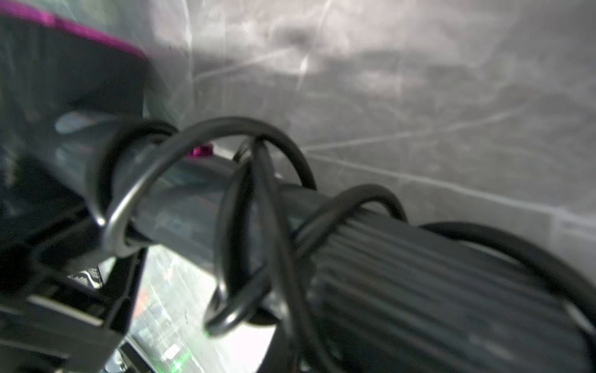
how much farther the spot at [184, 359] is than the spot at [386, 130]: 0.153 m.
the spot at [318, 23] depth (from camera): 0.067 m.
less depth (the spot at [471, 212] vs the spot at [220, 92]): The spot at [471, 212].
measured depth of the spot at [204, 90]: 0.101 m.
